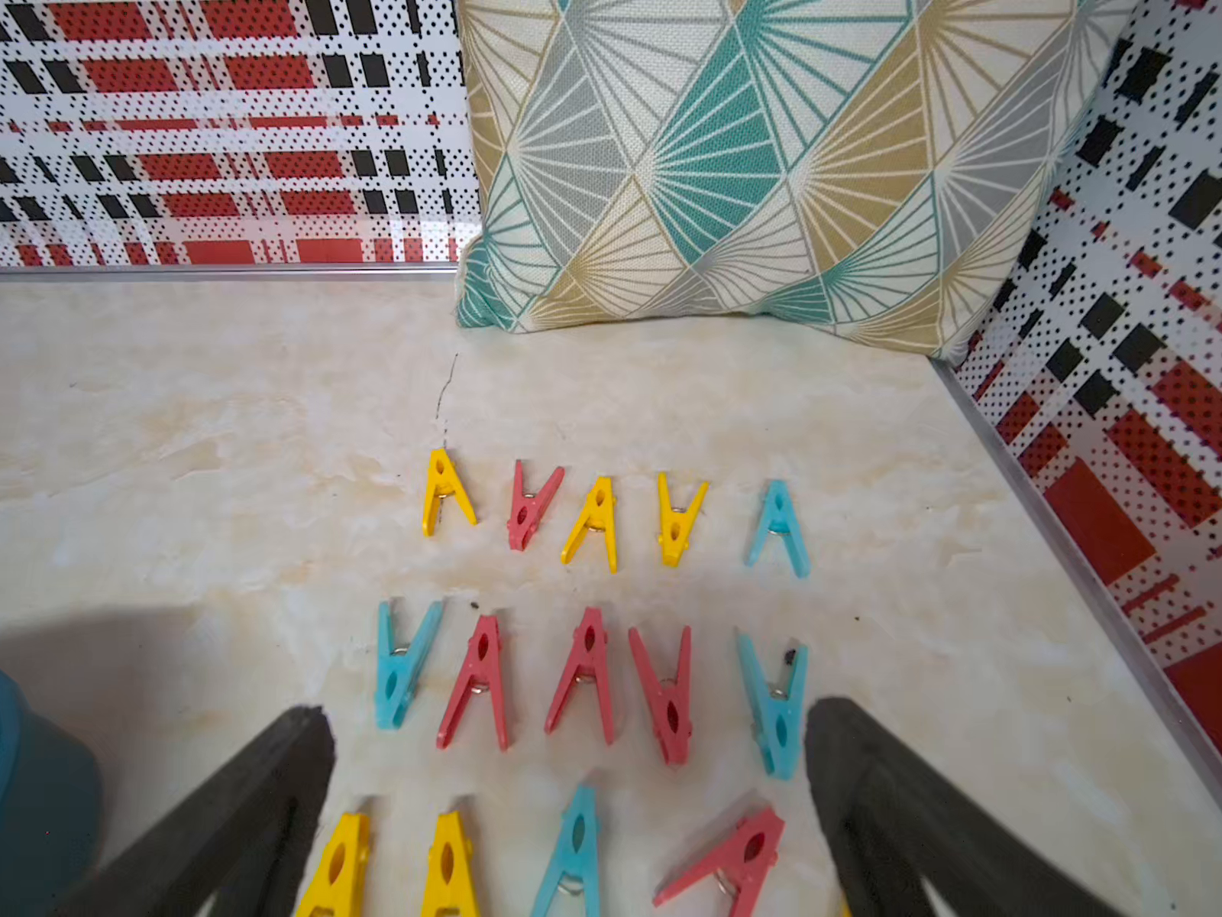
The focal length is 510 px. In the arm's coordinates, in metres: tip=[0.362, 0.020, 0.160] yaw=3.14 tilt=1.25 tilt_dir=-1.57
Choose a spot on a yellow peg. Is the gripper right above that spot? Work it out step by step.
Yellow peg: pixel (595, 517)
Where the gripper would land: (565, 875)
Error right in the image ≈ 0.017 m
Error up in the image ≈ 0.151 m
Image right, in the arm's axes = (cos(yaw), sin(yaw)) = (cos(3.14), sin(3.14)) = (-1.000, 0.002)
Image up, in the arm's axes = (-sin(yaw), cos(yaw)) = (-0.002, -1.000)
Move = error right × image right + error up × image up = 0.017 × (-1.000, 0.002) + 0.151 × (-0.002, -1.000) = (-0.017, -0.151) m
Goal = tip + move = (0.362, 0.020) + (-0.017, -0.151) = (0.345, -0.131) m
Length of the move = √((-0.017)² + (-0.151)²) = 0.152 m
Lined up (within 0.02 m)? 0.152 ≥ 0.02, so no
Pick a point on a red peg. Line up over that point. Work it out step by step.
Red peg: pixel (667, 695)
Where the gripper would land: (565, 875)
Error right in the image ≈ 0.045 m
Error up in the image ≈ 0.060 m
Image right, in the arm's axes = (cos(yaw), sin(yaw)) = (cos(3.14), sin(3.14)) = (-1.000, 0.002)
Image up, in the arm's axes = (-sin(yaw), cos(yaw)) = (-0.002, -1.000)
Move = error right × image right + error up × image up = 0.045 × (-1.000, 0.002) + 0.060 × (-0.002, -1.000) = (-0.045, -0.060) m
Goal = tip + move = (0.362, 0.020) + (-0.045, -0.060) = (0.317, -0.040) m
Length of the move = √((-0.045)² + (-0.060)²) = 0.075 m
Lined up already (within 0.02 m)? 0.075 ≥ 0.02, so no
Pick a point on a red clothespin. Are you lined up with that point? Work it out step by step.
Red clothespin: pixel (478, 679)
Where the gripper would land: (565, 875)
Error right in the image ≈ -0.041 m
Error up in the image ≈ 0.068 m
Image right, in the arm's axes = (cos(yaw), sin(yaw)) = (cos(3.14), sin(3.14)) = (-1.000, 0.002)
Image up, in the arm's axes = (-sin(yaw), cos(yaw)) = (-0.002, -1.000)
Move = error right × image right + error up × image up = -0.041 × (-1.000, 0.002) + 0.068 × (-0.002, -1.000) = (0.041, -0.068) m
Goal = tip + move = (0.362, 0.020) + (0.041, -0.068) = (0.403, -0.048) m
Length of the move = √(0.041² + (-0.068)²) = 0.079 m
Lined up (within 0.02 m)? 0.079 ≥ 0.02, so no
